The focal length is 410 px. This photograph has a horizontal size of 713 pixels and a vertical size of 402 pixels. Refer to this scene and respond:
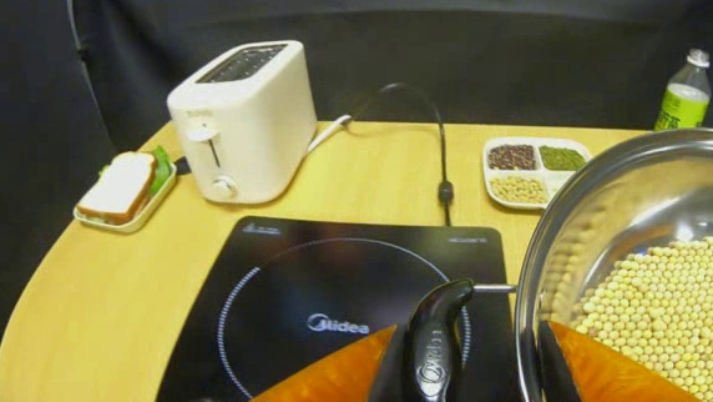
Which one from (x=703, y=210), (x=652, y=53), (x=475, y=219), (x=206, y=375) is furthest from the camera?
(x=652, y=53)

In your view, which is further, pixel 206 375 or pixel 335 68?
pixel 335 68

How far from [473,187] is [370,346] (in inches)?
15.18

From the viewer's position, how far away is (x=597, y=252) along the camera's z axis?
174 mm

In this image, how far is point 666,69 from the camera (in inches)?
20.96

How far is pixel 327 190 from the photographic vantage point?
0.51 m

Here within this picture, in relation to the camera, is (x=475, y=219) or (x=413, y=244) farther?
(x=475, y=219)

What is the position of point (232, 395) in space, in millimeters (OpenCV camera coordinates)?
(-101, 156, 248)

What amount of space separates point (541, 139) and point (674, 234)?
383 millimetres

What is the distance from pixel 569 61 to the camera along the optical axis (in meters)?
0.59

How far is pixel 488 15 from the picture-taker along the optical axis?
1.885ft

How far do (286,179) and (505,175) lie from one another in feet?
0.91

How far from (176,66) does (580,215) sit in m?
0.80

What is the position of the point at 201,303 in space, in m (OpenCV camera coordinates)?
(-0.142, 0.102, 0.324)

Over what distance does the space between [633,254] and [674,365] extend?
7.5cm

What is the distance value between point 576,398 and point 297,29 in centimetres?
70.8

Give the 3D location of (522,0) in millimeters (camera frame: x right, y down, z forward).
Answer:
(258, -382, 544)

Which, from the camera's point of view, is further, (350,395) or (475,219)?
(475,219)

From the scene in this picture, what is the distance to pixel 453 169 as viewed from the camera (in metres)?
0.52

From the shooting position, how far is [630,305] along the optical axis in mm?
160

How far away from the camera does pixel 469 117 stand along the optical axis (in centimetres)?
70.8

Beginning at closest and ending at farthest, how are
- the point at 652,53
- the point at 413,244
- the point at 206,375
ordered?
the point at 206,375 → the point at 413,244 → the point at 652,53

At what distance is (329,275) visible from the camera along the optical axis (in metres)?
0.34
